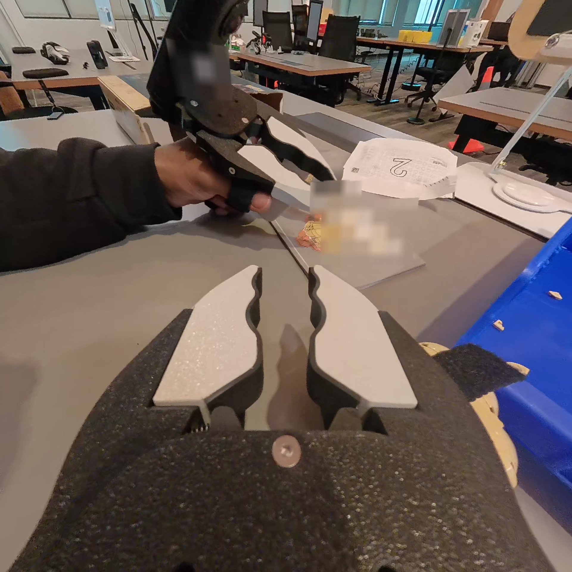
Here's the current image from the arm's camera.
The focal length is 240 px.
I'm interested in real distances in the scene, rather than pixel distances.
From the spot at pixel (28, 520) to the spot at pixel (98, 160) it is 10.5 in.
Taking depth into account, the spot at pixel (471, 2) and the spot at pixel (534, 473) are 329.5 in apart.
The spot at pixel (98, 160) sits 9.1 in from the camera.
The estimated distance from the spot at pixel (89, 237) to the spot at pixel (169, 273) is 3.7 in.
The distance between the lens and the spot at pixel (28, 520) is 4.8 in.
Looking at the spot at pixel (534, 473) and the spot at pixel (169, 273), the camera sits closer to the spot at pixel (534, 473).
